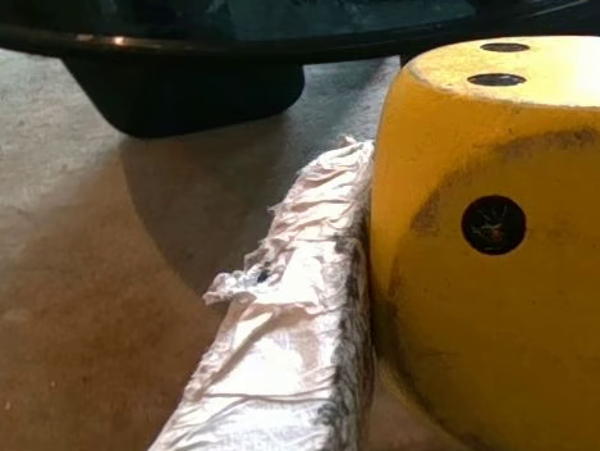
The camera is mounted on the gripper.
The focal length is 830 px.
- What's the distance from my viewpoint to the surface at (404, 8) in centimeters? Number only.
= 49.1
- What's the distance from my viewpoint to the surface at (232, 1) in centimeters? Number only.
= 51.8
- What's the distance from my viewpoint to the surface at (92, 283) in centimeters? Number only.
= 96.0
